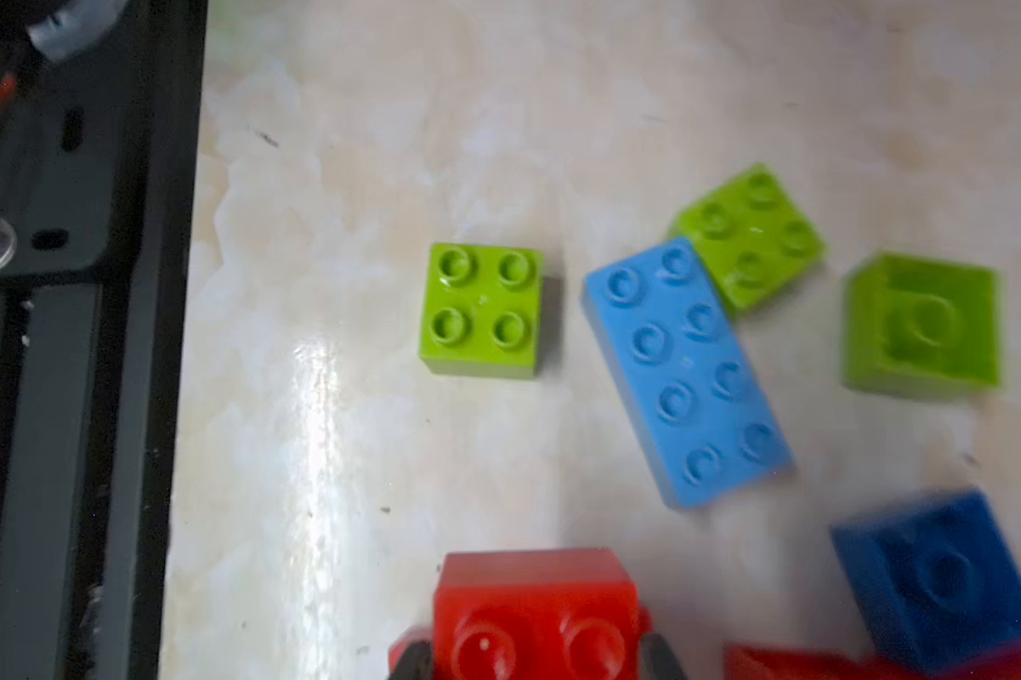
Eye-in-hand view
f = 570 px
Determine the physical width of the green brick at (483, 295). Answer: Around 1.2in.
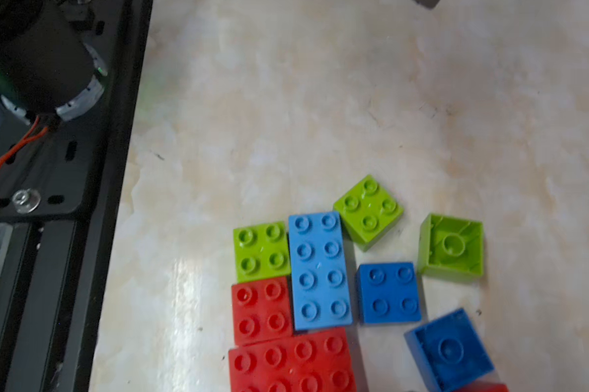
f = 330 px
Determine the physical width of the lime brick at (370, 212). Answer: Around 1.3in.
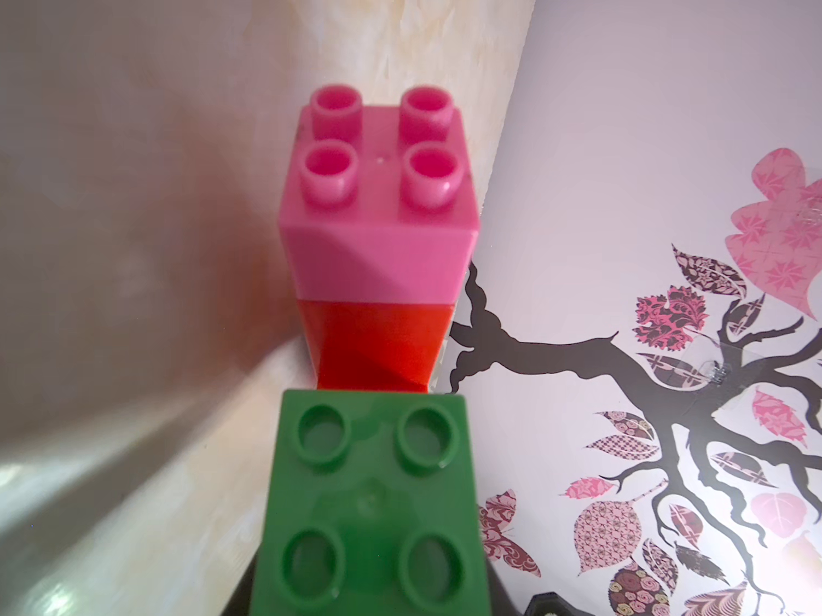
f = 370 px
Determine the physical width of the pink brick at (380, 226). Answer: Around 1.3in.
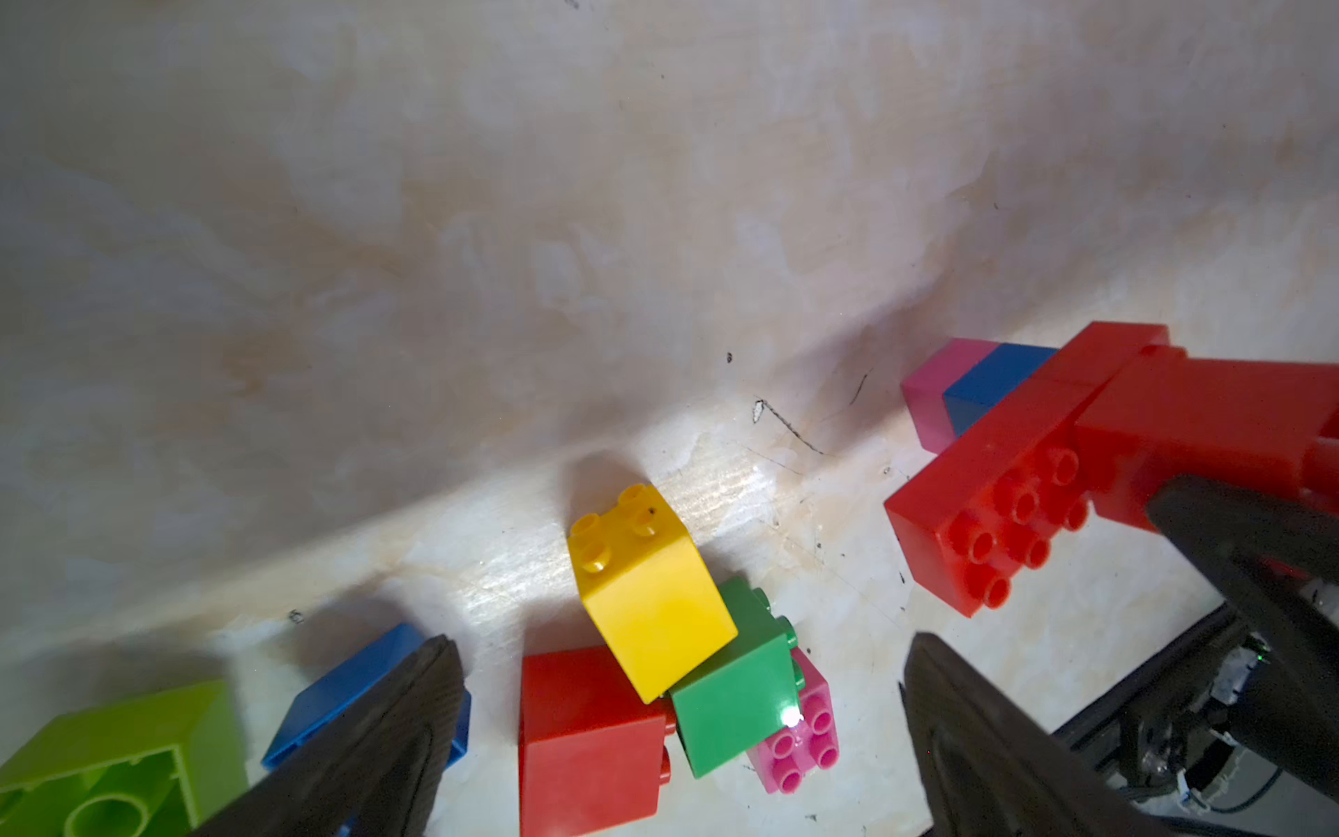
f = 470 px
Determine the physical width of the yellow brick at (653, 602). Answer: Around 1.2in.
